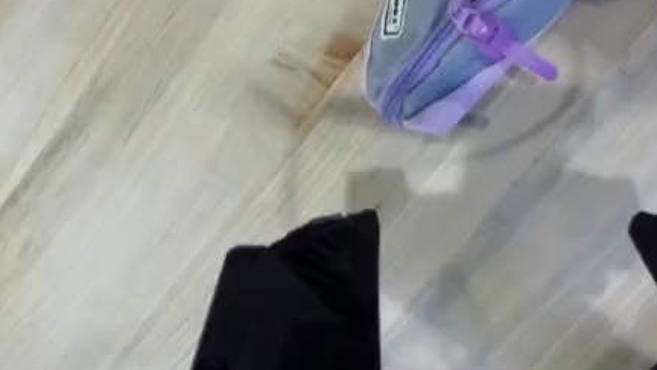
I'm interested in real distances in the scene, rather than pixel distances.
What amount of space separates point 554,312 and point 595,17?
19.8 centimetres

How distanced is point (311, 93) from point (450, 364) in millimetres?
212

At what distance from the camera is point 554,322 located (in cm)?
36.5

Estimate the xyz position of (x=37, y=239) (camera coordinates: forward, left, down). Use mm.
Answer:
(434, 215, 41)

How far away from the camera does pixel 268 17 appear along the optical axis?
387 millimetres

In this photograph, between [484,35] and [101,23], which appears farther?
[101,23]

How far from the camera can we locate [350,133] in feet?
1.254

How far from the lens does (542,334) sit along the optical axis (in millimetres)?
367

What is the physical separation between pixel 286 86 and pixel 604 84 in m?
0.213

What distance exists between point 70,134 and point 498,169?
1.008 feet

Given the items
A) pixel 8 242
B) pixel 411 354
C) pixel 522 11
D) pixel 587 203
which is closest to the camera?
pixel 522 11

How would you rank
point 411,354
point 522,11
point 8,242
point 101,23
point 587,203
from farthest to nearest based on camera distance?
point 8,242 → point 101,23 → point 411,354 → point 587,203 → point 522,11

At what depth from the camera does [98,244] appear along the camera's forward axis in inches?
16.74

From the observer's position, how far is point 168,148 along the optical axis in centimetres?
40.9

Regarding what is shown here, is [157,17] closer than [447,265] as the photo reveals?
No

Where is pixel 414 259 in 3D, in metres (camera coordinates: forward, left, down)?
(0.381, -0.060, 0.052)

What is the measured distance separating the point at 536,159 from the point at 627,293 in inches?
4.27

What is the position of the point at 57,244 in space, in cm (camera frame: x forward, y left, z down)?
(43.1, 20.0, 4.4)

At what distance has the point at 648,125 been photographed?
343 millimetres

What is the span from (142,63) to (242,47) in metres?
0.074

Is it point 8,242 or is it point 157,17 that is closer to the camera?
point 157,17

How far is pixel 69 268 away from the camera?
0.431 meters

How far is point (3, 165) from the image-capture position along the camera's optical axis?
1.425ft
